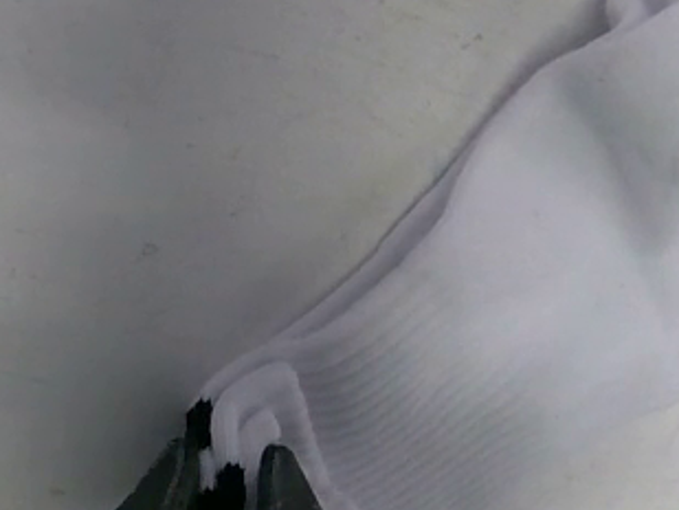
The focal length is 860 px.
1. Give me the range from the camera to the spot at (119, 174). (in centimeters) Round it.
13 cm
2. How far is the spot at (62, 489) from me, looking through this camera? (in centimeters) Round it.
15 cm
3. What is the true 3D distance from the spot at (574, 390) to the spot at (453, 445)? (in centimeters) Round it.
3 cm
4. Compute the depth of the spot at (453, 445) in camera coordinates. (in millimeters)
179 mm
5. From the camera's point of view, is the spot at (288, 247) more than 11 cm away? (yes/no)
yes
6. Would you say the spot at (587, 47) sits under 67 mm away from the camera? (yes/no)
no
